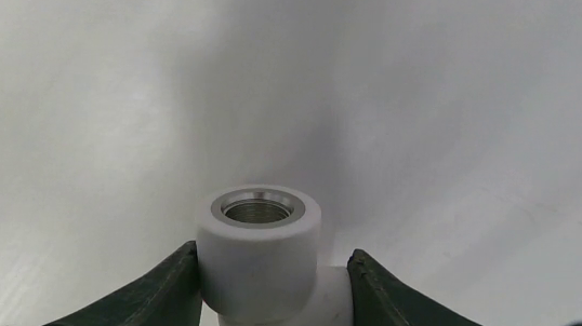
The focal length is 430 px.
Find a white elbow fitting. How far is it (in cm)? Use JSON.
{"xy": [285, 307], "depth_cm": 12.1}
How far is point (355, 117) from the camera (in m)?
0.14
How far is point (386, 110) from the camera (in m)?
0.14
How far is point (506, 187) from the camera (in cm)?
16.1
